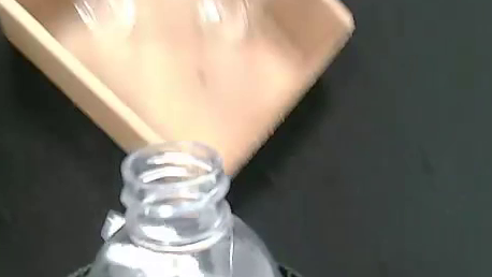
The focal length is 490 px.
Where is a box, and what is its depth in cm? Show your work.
Location: (147, 96)
Edge pixels: (31, 60), (327, 65)
Apparent size = sqrt((327 - 31)^2 + (65 - 60)^2) = 296 px
Real size: about 18.5 cm
Depth = focal length * real size / apparent size = 490 * 18.5 / 296 = 30.6 cm
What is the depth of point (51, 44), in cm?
26.2
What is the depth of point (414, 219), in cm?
35.6
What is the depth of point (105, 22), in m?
0.320
